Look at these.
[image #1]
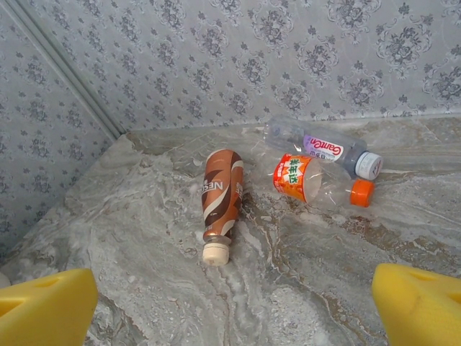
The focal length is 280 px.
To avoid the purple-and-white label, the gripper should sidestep left.
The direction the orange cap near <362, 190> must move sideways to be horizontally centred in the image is left.
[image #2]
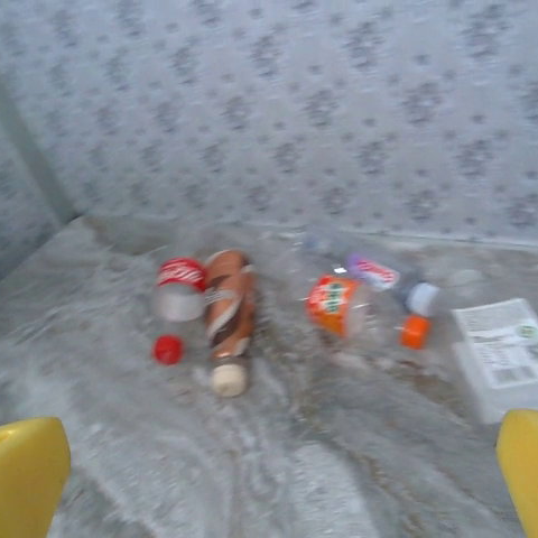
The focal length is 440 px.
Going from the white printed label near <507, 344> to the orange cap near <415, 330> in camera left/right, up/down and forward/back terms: 6.1 cm to the left, 0.5 cm up and 4.4 cm forward.
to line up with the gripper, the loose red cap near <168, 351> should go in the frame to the right.
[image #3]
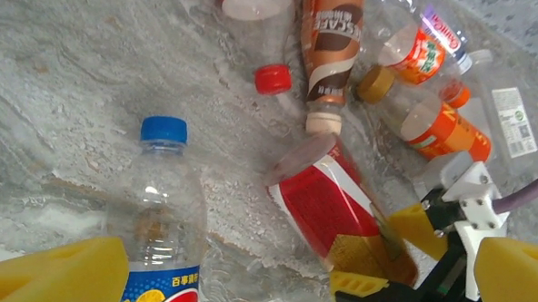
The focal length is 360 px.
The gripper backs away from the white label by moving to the left.
